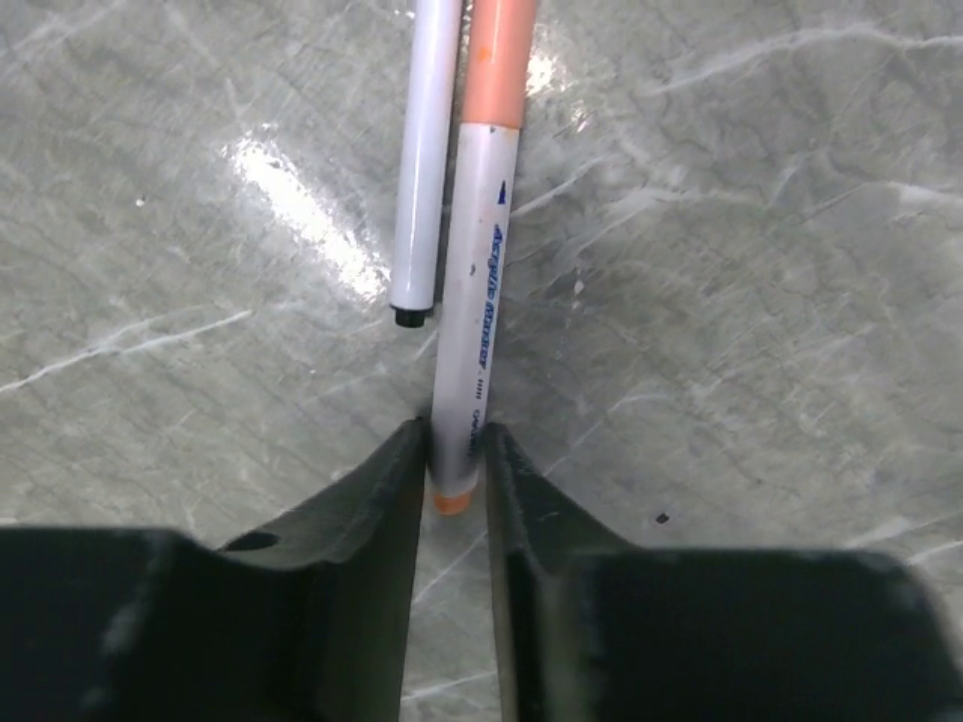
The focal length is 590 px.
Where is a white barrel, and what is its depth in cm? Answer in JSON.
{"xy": [486, 146], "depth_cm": 12.1}
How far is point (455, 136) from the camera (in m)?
0.13
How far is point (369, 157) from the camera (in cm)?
13.0
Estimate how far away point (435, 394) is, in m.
0.14
